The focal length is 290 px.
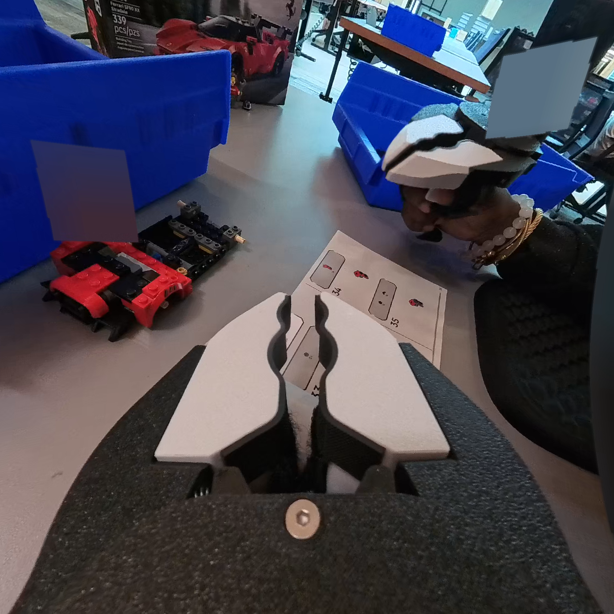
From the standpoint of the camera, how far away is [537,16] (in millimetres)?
4535

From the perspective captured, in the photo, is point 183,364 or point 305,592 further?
point 183,364

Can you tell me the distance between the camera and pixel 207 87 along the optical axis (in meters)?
0.23

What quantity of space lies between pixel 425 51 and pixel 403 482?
75.14 inches

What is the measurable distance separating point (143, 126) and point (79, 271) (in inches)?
4.10

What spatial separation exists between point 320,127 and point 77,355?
1.705ft

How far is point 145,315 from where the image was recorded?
16.4 cm

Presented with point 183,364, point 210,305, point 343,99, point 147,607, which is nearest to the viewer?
point 147,607

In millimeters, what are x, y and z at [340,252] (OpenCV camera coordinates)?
(33, -52, 288)

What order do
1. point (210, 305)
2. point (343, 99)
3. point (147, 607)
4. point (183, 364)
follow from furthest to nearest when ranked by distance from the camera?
point (343, 99), point (210, 305), point (183, 364), point (147, 607)

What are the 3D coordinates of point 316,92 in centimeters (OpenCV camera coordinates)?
(10.3, -217.5, 305.3)

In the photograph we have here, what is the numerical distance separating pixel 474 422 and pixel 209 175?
327 millimetres

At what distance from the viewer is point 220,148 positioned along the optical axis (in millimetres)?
361

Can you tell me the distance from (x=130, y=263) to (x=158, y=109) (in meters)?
0.11

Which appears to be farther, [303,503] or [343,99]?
[343,99]

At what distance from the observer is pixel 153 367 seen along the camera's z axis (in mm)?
163

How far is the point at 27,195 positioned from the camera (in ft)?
0.49

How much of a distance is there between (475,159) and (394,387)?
0.20 meters

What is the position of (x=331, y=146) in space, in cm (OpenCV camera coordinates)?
(4.0, -25.6, 47.7)

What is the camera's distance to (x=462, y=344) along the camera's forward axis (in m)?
0.26

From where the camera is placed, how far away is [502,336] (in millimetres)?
248

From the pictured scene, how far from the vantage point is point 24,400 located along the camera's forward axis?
0.13m
